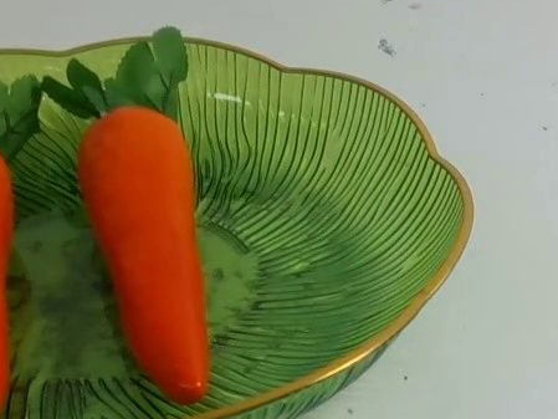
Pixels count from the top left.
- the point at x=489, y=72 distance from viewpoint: 0.558m.
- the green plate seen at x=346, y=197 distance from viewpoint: 0.429m.
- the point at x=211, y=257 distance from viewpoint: 0.417m.
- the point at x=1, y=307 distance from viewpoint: 0.358m.
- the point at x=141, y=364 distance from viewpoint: 0.351m.
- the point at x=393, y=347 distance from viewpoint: 0.373m.
